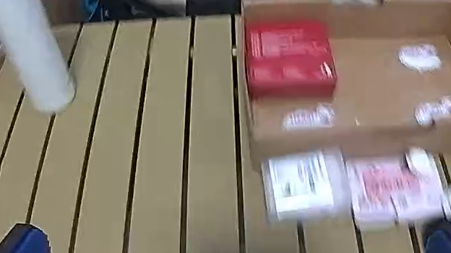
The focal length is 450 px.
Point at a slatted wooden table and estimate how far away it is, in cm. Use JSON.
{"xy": [131, 218], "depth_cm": 43.8}
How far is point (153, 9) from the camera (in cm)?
70.3
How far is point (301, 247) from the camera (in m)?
0.412
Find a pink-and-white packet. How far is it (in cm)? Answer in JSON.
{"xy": [392, 190], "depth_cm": 42.8}
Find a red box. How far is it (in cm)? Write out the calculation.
Location: (288, 58)
Opposite edges: (245, 59), (333, 58)
Apparent span = sqrt((333 - 245)^2 + (59 - 58)^2) = 88 px
Physical span ≈ 10.5 cm
Depth = focal length * physical span / apparent span = 450 * 10.5 / 88 = 53.7 cm
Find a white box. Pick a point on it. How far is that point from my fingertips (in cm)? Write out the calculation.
Where the fingertips would meet: pixel (234, 218), depth ≈ 13.1 cm
White box: pixel (303, 182), depth ≈ 41.2 cm
Ahead = object depth - fingertip depth = 41.2 - 13.1 = 28.1 cm
Right of the fingertips ≈ 6.5 cm
Down from the fingertips ≈ 4.1 cm
Distance = sqrt(ahead^2 + right^2 + down^2) = sqrt(28.1^2 + 6.5^2 + 4.1^2) = 29.1 cm
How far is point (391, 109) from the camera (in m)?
0.515
